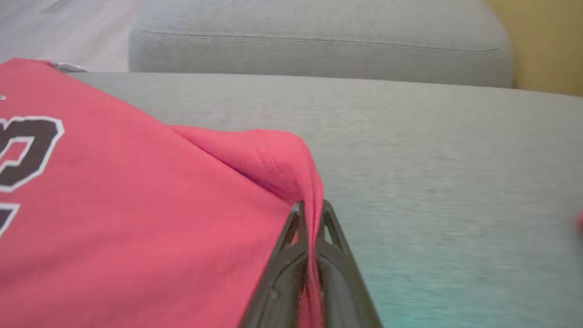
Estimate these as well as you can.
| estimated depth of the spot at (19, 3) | 1450 mm |
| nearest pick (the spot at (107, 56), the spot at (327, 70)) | the spot at (327, 70) |
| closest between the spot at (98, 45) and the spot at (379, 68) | the spot at (379, 68) |
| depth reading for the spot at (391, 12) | 359 mm |
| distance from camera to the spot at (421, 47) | 348 mm |
